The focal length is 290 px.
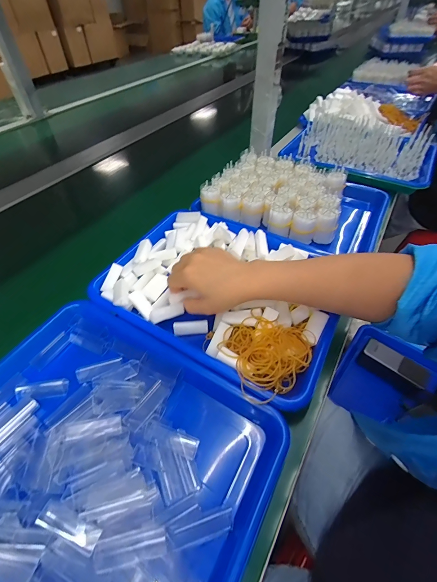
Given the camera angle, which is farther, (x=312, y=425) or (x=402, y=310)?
(x=312, y=425)

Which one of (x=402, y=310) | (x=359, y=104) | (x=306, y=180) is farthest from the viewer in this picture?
(x=359, y=104)

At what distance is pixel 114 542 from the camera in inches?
9.78

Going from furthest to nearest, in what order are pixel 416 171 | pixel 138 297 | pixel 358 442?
pixel 416 171
pixel 358 442
pixel 138 297

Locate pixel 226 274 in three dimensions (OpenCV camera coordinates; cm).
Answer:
(0.9, -2.0, 33.7)

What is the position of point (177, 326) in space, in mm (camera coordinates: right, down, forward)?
(-56, 47, 388)

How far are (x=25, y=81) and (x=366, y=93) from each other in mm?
1373

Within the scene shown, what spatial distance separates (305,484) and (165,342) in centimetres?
30.9

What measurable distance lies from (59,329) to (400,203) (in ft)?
3.658

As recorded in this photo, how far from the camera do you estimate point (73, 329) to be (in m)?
0.389

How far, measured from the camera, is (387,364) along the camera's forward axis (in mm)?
645

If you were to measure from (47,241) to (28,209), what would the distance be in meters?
0.179

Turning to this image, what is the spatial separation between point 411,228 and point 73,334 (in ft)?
3.774

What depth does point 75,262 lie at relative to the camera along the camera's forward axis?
4.778 feet

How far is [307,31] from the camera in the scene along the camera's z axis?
175.6cm

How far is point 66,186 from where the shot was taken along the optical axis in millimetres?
1386

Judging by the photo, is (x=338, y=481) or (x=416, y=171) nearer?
(x=338, y=481)

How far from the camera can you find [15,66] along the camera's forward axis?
0.890m

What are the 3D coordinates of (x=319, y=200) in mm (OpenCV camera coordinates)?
(174, -158, 498)

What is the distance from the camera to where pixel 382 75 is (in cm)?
139.6

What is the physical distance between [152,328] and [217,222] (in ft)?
0.768

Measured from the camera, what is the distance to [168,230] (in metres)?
0.508
